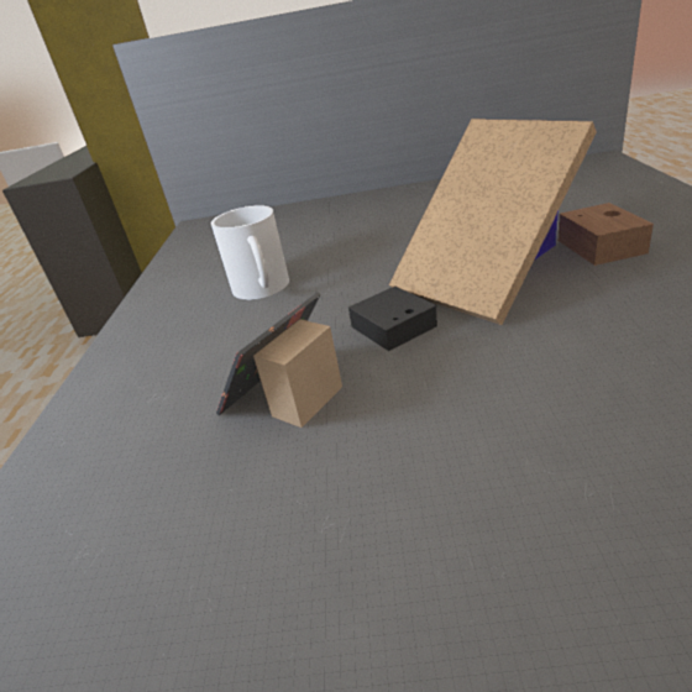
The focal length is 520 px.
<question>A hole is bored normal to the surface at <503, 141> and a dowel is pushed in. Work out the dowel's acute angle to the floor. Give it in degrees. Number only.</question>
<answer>49</answer>
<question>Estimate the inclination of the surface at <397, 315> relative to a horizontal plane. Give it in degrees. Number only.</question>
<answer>1</answer>
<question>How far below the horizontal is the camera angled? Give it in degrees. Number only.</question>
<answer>33</answer>
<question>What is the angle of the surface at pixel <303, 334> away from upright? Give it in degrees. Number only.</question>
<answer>90</answer>
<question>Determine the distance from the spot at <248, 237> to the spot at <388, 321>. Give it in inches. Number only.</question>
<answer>8.6</answer>
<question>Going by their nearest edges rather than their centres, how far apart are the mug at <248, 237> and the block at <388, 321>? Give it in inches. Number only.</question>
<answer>4.8</answer>
